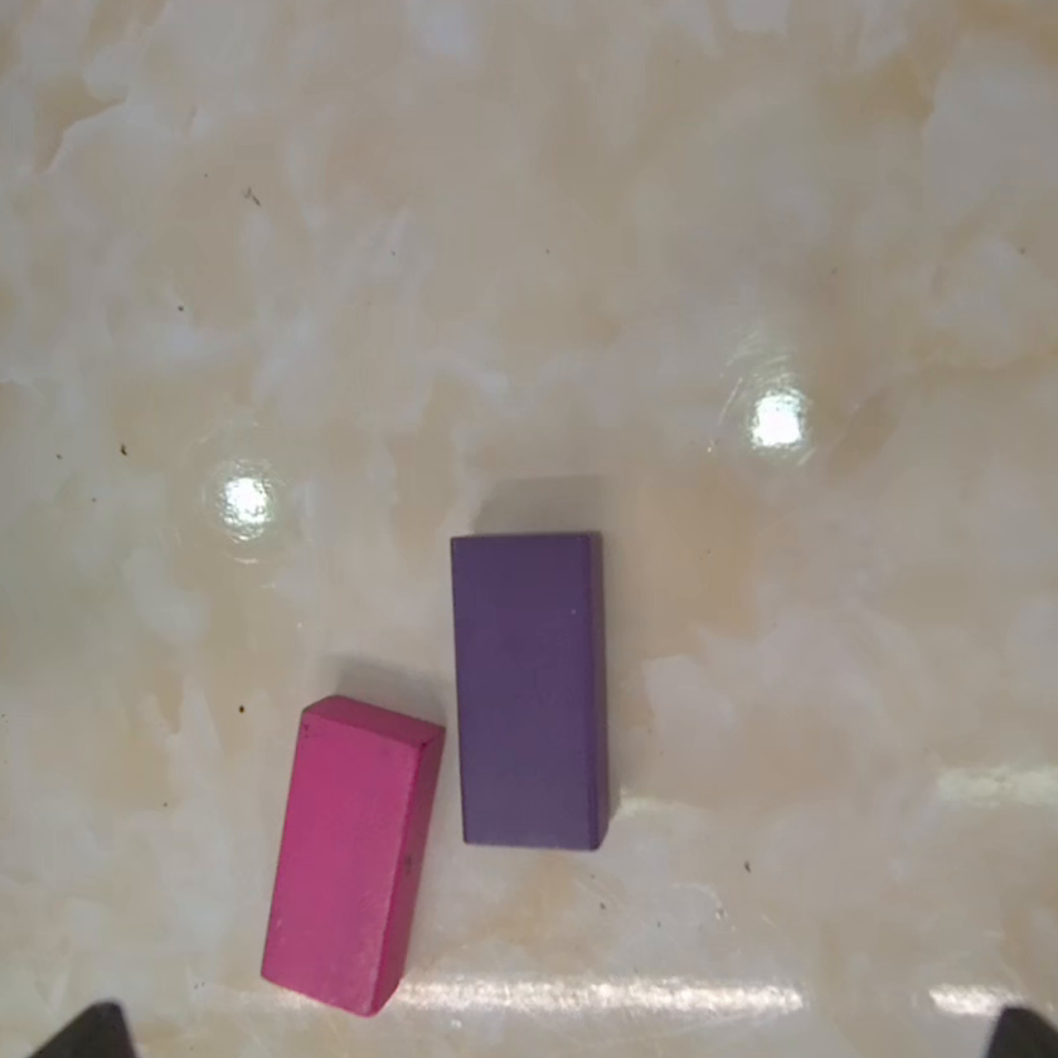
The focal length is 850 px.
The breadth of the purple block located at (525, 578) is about 0.03 metres.
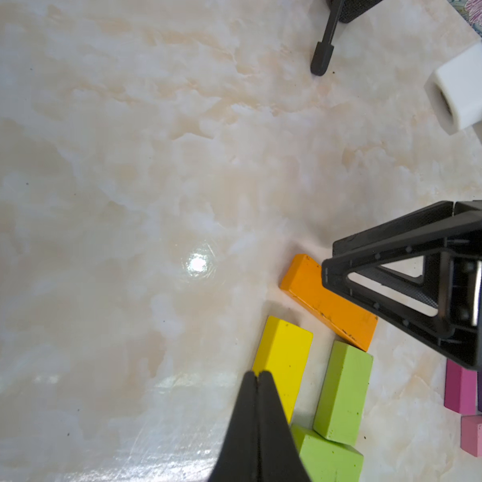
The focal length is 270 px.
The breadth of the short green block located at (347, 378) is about 0.03 metres.
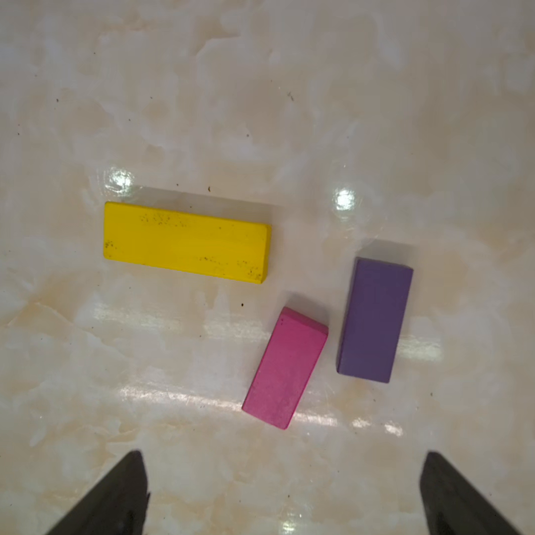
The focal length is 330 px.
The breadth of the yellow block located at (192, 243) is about 0.03 metres.
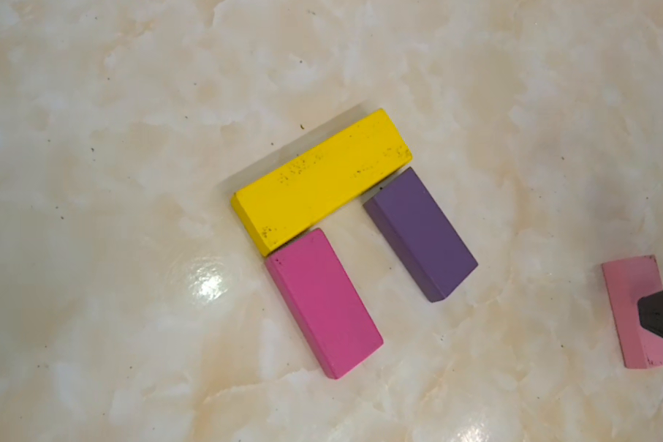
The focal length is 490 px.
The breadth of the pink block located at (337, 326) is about 0.03 metres.
